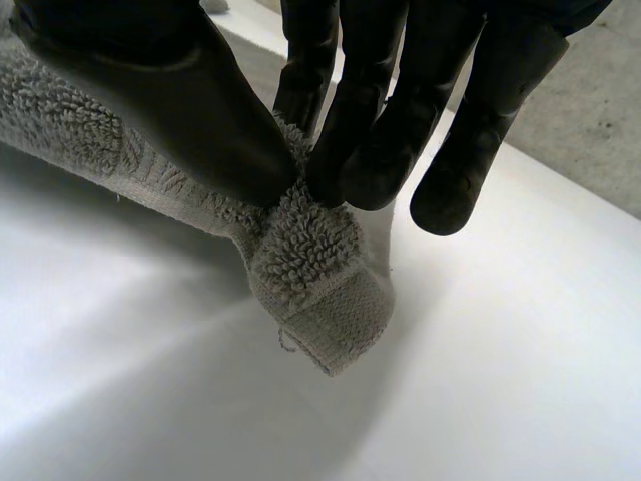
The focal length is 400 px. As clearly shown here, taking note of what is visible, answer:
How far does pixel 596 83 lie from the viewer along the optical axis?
479mm

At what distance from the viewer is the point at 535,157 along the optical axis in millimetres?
540

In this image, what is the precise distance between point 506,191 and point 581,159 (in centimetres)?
15.9

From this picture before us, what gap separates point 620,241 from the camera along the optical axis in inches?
17.06

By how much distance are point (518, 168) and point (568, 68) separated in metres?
0.141

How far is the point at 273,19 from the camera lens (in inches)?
26.69

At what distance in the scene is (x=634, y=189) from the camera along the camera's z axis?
1.595 feet

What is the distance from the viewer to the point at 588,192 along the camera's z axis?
50.4 centimetres

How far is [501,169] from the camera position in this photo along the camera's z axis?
0.475 metres

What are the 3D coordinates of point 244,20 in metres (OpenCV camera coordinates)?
(-0.114, -0.343, 0.620)

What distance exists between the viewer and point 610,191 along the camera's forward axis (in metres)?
0.501

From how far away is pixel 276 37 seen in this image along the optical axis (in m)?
0.605

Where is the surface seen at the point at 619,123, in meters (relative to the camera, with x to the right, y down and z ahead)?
(0.369, -0.138, 0.477)

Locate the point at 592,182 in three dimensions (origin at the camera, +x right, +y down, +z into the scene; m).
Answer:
(0.359, -0.071, 0.509)
